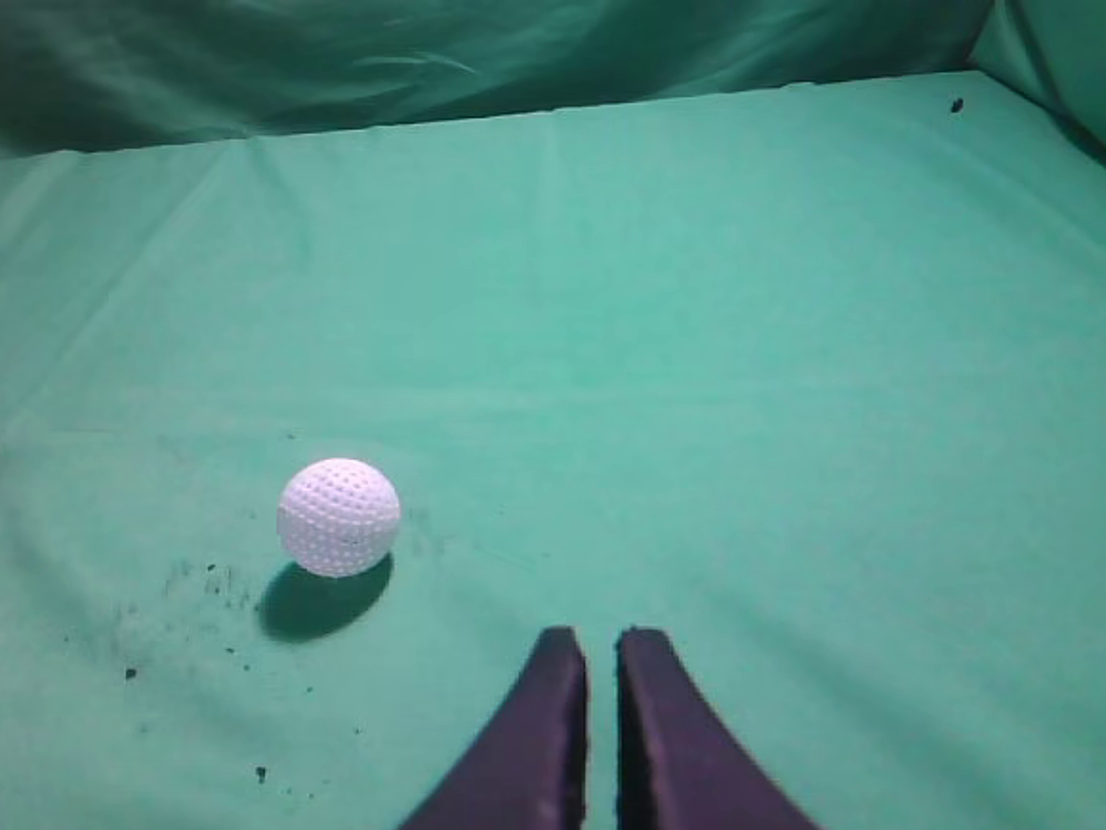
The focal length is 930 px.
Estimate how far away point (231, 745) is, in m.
0.276
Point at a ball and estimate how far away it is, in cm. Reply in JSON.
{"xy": [340, 510], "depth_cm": 30.1}
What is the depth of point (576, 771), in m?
0.091
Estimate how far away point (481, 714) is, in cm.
27.4
